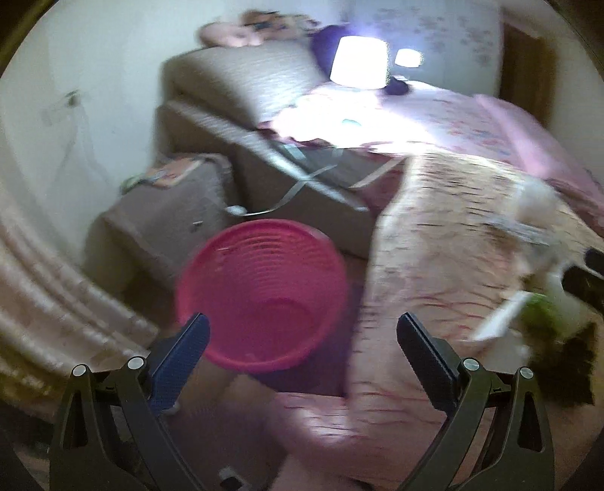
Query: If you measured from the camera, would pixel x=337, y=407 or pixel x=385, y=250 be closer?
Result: pixel x=337, y=407
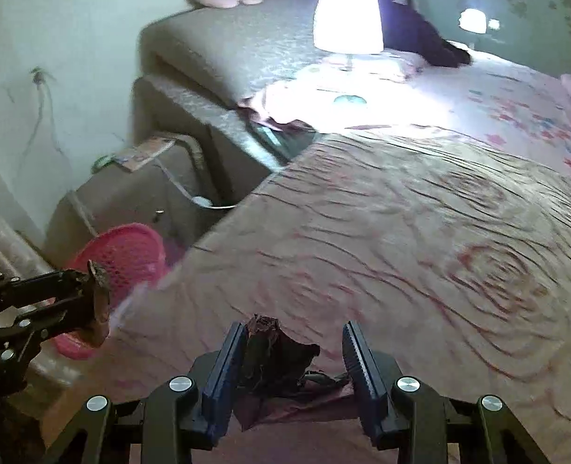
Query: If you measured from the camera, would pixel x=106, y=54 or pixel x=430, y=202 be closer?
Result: pixel x=430, y=202
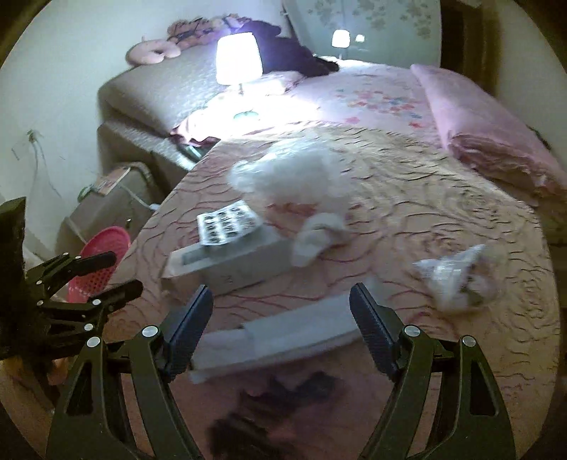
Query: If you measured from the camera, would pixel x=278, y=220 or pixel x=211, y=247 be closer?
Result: pixel x=211, y=247
